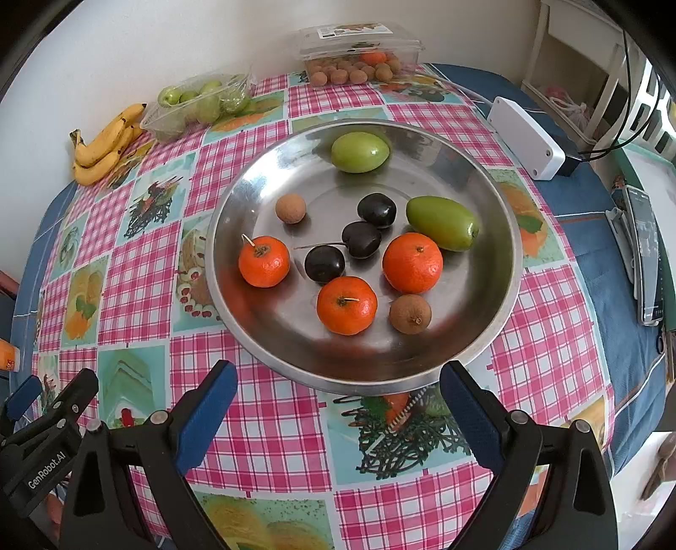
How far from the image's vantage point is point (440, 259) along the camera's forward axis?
0.508 ft

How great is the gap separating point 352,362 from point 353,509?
104 millimetres

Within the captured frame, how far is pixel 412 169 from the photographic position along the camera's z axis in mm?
217

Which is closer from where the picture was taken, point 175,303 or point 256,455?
point 256,455

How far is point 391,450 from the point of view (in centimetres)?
14.1

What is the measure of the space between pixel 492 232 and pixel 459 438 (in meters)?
0.152

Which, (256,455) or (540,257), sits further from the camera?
(540,257)

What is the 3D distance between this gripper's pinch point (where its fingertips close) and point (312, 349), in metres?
0.040

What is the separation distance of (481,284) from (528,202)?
12.6cm

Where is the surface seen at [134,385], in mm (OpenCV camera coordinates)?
(-184, 86, 170)

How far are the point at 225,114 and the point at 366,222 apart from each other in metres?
0.301

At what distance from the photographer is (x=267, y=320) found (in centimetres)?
17.3

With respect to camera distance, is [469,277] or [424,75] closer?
[469,277]

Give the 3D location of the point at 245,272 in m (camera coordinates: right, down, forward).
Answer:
(-0.063, -0.012, 0.170)

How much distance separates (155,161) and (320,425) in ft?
1.320

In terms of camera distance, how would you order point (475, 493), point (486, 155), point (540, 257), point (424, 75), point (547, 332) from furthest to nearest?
point (424, 75), point (486, 155), point (540, 257), point (547, 332), point (475, 493)

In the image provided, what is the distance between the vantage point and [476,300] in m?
0.162

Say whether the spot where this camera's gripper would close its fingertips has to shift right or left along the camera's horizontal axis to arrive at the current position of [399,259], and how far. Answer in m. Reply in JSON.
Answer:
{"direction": "right", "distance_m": 0.037}

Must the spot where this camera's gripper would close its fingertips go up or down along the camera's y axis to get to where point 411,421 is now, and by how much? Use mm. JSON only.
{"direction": "down", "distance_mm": 48}

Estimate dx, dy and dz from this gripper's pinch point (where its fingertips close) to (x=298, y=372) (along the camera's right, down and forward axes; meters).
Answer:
(-0.022, 0.008, 0.006)

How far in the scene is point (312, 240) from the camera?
0.202 metres

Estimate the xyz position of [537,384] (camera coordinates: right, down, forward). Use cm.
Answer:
(14.9, 7.0, 14.0)

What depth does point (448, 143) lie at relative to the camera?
189 mm

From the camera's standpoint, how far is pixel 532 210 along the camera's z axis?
0.635 ft

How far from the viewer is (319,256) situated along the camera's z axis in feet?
0.564

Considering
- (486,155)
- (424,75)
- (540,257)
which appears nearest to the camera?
(540,257)

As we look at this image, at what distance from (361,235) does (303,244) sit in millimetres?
50
